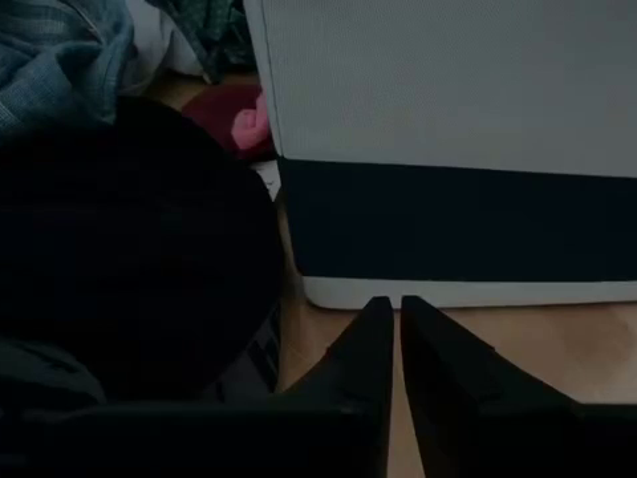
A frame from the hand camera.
From where the picture was taken, pixel (425, 413) is about 80 mm away.
Pixel (300, 243) sits 174 mm from the camera.
Of pixel (569, 361) and pixel (414, 161), the one with the larger depth is pixel (569, 361).
The camera is separated from pixel (321, 304) by 208 mm.
In the depth comparison of pixel (424, 321) and pixel (340, 138), the closer one is pixel (424, 321).
A string stretched from pixel (425, 413) to pixel (340, 138) would measure 87 mm.
Pixel (321, 304) and pixel (300, 243) sit about 46 mm from each other.
